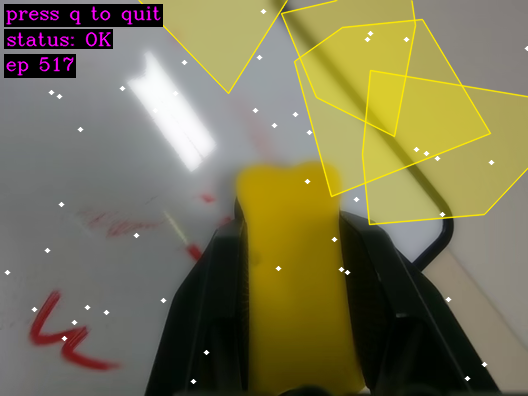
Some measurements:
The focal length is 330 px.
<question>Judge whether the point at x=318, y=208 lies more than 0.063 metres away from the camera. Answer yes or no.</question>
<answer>yes</answer>
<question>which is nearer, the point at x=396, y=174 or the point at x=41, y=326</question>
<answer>point at x=41, y=326</answer>
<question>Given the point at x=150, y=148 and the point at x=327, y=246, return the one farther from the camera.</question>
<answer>point at x=150, y=148</answer>
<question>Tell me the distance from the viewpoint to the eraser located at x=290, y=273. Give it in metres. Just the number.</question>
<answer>0.086</answer>
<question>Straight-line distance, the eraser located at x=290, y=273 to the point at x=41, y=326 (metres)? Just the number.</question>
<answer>0.080</answer>
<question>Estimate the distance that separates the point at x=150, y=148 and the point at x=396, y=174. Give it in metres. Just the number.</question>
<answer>0.098</answer>
